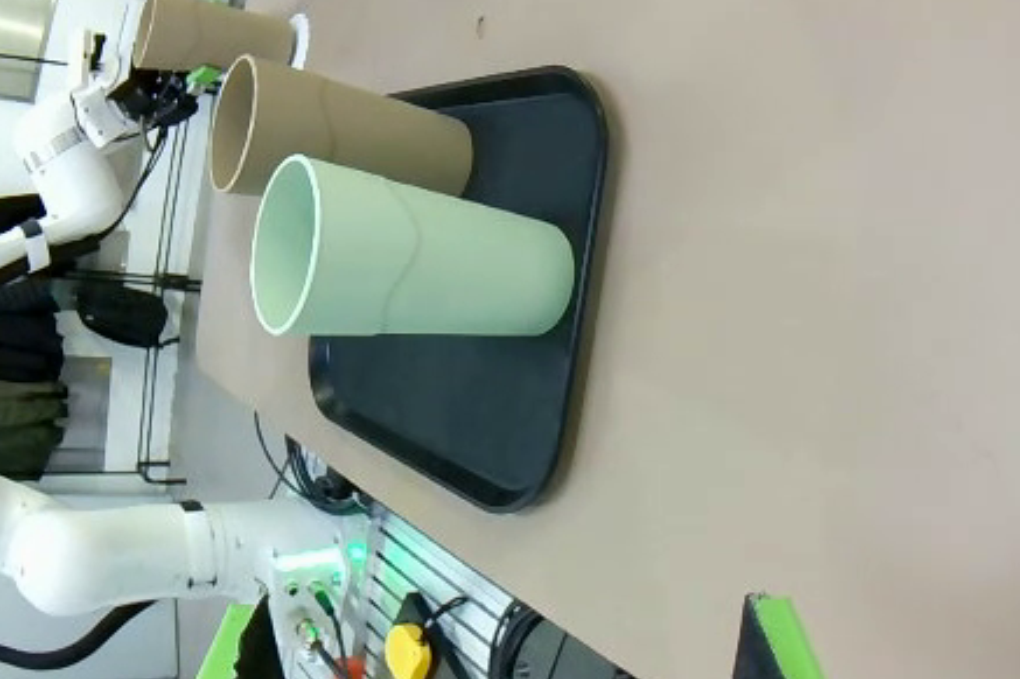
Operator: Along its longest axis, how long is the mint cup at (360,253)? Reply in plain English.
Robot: Looks like 6.7 inches.
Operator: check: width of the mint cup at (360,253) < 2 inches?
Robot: Nope
